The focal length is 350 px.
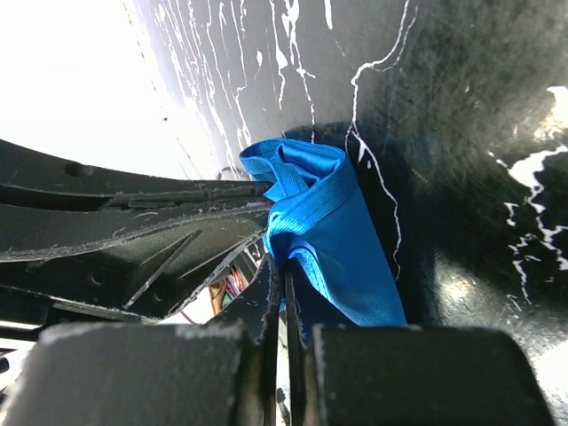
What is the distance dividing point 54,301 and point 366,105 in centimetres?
13.1

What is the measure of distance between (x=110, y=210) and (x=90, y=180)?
0.052ft

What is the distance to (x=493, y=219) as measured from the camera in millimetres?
76

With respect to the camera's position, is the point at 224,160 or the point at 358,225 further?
the point at 224,160

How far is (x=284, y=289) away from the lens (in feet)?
0.36

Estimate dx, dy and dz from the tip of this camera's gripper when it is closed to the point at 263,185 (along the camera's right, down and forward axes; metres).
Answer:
(-0.008, -0.032, -0.008)

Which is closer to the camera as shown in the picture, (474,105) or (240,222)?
(474,105)

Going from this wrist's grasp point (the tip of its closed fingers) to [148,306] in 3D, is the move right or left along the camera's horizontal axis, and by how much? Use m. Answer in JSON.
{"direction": "left", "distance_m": 0.061}

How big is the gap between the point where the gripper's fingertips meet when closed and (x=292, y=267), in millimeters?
26

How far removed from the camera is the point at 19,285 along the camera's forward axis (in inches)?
4.65

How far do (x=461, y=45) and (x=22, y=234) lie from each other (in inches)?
5.26

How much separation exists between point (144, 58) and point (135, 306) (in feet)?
1.52

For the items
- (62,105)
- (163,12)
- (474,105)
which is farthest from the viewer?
(62,105)

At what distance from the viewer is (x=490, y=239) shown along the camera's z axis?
8.0 centimetres

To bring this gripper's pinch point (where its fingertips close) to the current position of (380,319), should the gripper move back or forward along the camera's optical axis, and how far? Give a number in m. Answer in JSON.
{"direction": "back", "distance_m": 0.036}

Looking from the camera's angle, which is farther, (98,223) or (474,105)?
(98,223)

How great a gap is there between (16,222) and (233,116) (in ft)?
0.45

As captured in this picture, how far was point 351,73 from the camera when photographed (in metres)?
0.10

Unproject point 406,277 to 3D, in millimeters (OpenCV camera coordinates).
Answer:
(41, 21, 119)

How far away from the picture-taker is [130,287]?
0.15m

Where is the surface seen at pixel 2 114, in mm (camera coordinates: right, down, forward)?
(-427, -154, 515)

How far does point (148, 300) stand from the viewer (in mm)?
157

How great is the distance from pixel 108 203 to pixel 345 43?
3.91 inches

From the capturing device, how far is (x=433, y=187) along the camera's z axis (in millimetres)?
89

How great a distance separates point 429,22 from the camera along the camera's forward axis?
0.07 m

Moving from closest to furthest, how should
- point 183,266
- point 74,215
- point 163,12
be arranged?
point 74,215 → point 183,266 → point 163,12

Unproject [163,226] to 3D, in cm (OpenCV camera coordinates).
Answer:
(-4.5, 0.4, 12.7)
